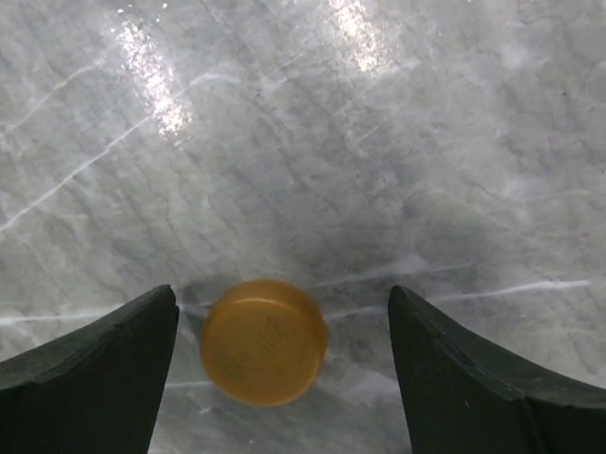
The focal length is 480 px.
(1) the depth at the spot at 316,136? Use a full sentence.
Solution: Along the camera's viewing axis, the spot at 316,136 is 0.142 meters out.
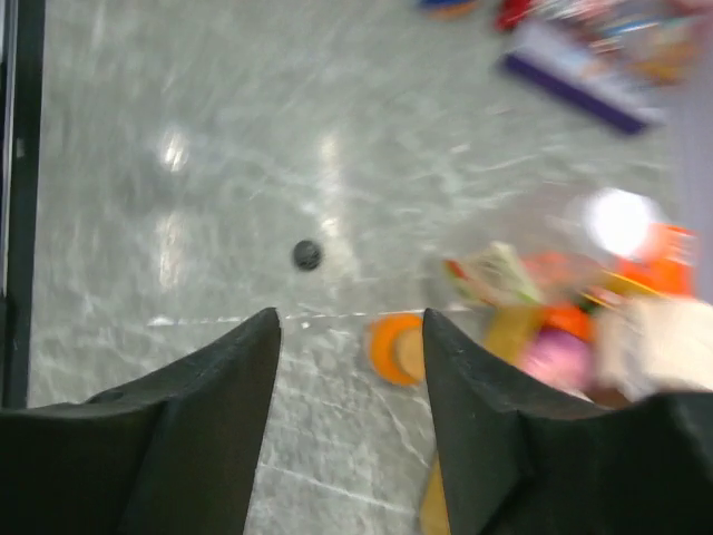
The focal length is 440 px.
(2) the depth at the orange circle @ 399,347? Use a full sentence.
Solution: Along the camera's viewing axis, the orange circle @ 399,347 is 0.336 meters out.
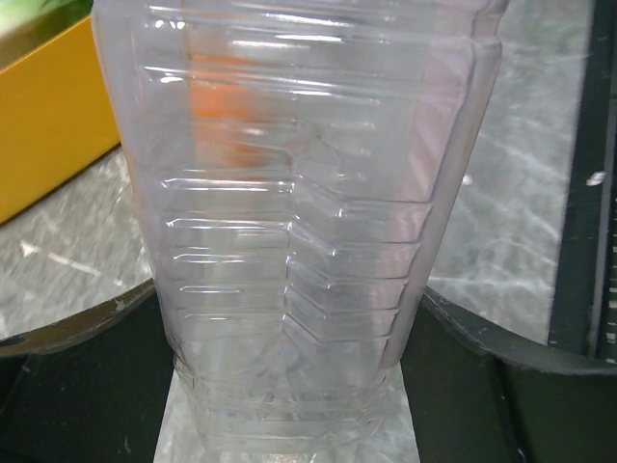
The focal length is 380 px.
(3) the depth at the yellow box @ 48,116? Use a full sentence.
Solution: Along the camera's viewing axis, the yellow box @ 48,116 is 0.306 meters out.
